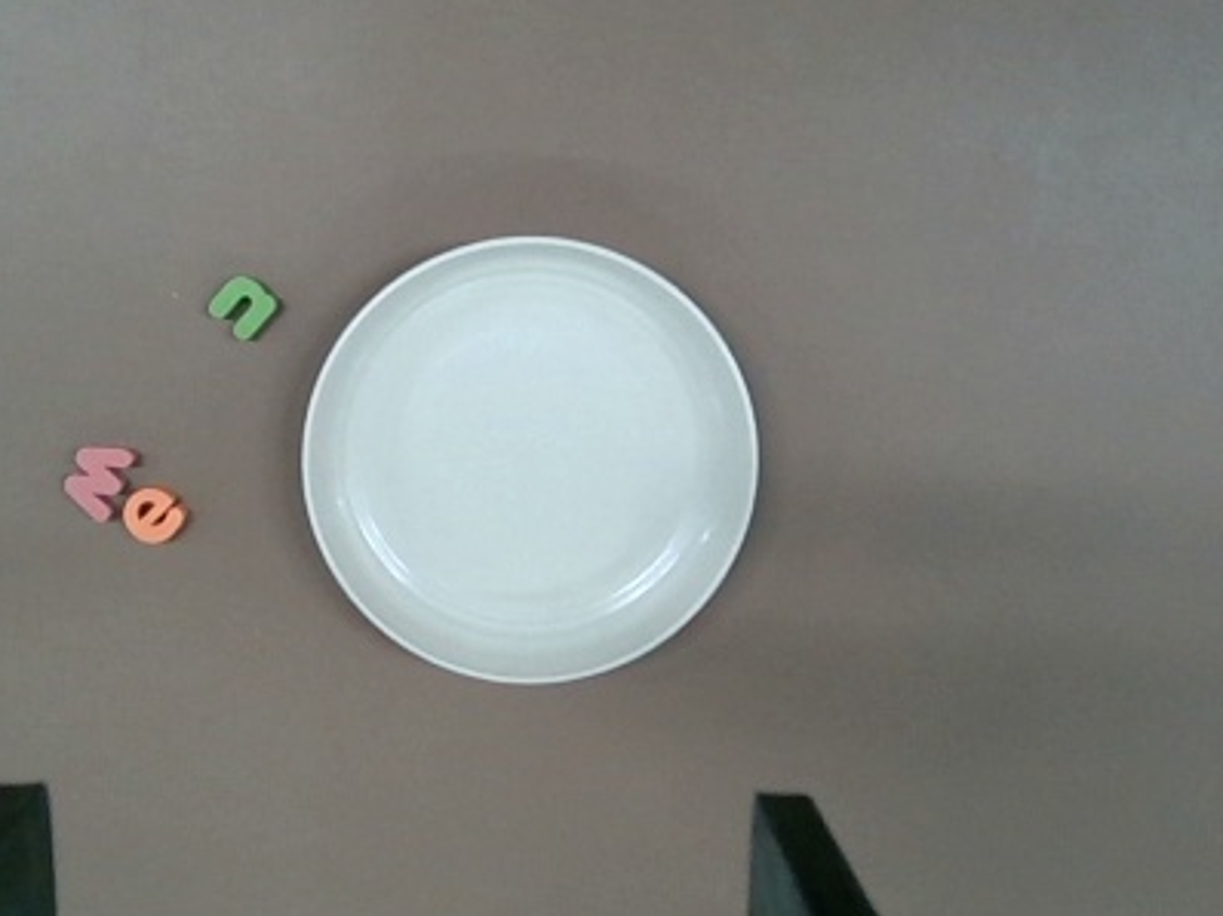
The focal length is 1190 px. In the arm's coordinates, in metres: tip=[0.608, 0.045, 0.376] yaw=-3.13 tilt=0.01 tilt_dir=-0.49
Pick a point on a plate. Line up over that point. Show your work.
Plate: pixel (533, 419)
Going straight down, the gripper lands at: (467, 428)
Offset right in the image ~ 0.029 m
Offset up in the image ~ 0.004 m
Image right, in the arm's axes = (cos(yaw), sin(yaw)) = (cos(-3.13), sin(-3.13)) = (-1.000, -0.012)
Image up, in the arm's axes = (-sin(yaw), cos(yaw)) = (0.012, -1.000)
Move = offset right * image right + offset up * image up = 0.029 * (-1.000, -0.012) + 0.004 * (0.012, -1.000) = (-0.029, -0.004) m
Target = tip + move = (0.608, 0.045) + (-0.029, -0.004) = (0.579, 0.041) m
Length of the move = sqrt((-0.029)**2 + (-0.004)**2) = 0.029 m
Already lined up (within 0.02 m)? 0.029 >= 0.02, so no
